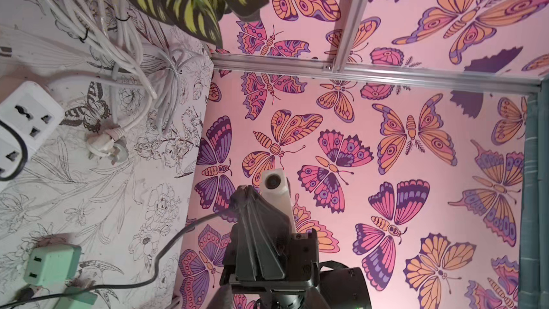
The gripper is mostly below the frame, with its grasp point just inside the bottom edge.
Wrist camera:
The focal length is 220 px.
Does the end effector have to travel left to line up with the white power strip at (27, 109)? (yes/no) yes
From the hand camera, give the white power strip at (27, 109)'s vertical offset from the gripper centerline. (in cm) up: 4.4 centimetres
